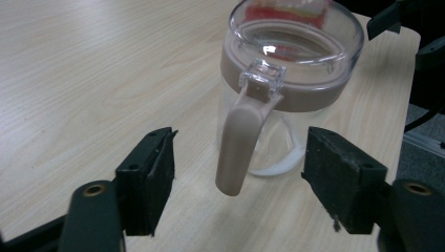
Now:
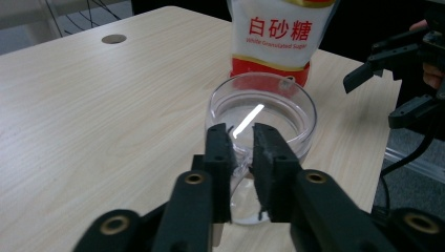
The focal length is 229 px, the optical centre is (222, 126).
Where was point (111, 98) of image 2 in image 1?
[105, 49]
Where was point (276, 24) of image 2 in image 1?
out of view
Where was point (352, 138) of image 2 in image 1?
[371, 92]
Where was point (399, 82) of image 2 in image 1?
[418, 37]
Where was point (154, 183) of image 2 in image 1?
hidden
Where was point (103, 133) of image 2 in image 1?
[97, 84]
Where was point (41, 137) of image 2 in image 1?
[25, 87]
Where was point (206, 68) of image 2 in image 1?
[209, 22]
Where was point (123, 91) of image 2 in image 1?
[117, 43]
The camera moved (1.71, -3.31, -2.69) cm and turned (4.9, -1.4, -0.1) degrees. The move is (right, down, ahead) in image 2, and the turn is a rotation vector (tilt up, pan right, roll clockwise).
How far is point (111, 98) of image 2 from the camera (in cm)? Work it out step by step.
In image 1: (105, 49)
Lens distortion: small
Without the rotation = (105, 49) rotated by (-4.9, 1.4, 0.1) degrees = (115, 71)
Disparity in y = 71 - 98 = -27 px
Pixels from centre = 71 - 126 = -55 px
Depth = (focal length * move down - pixels from centre * move ahead) / disparity = (229 * (-3.31) - (-55) * (-2.69)) / (-27) = (-757.99 - 147.95) / (-27) = -905.94 / (-27) = 33.6 cm
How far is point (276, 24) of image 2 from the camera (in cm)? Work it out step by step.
In image 1: out of view, so can't triangulate
Depth by eye: about 26.3 cm
